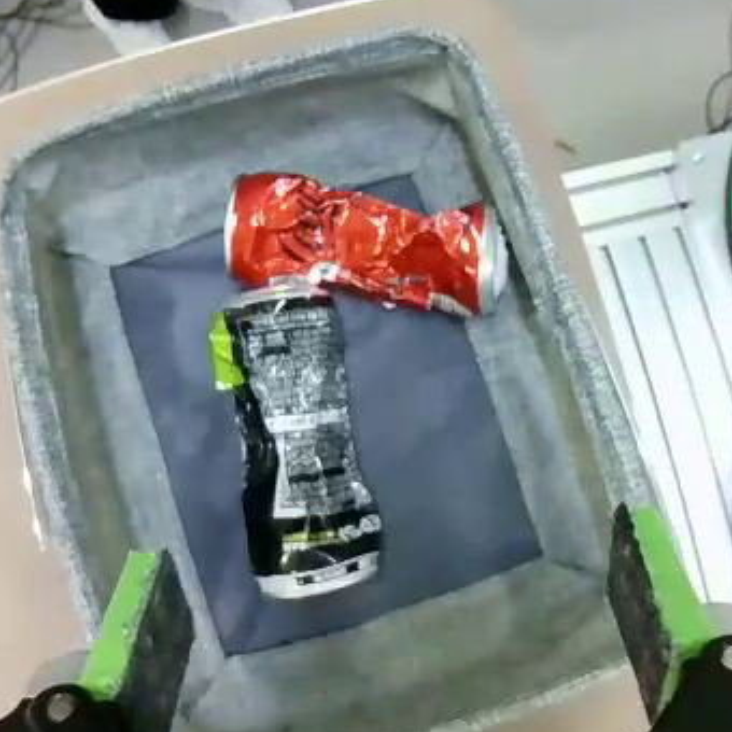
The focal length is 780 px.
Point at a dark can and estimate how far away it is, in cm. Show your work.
Pixel: (293, 442)
Edges: (264, 286), (326, 592)
Span in the image = sqrt((326 - 264)^2 + (592 - 286)^2) = 312 px
Real span ≈ 13.4 cm
Depth = focal length * real span / span in the image = 780 * 13.4 / 312 = 33.5 cm
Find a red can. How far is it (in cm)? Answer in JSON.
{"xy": [362, 240], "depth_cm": 35.3}
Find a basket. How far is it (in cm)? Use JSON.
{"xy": [41, 332], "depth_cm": 31.9}
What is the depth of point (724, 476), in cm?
50.9
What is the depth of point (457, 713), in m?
0.291
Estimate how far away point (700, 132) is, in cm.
129.6
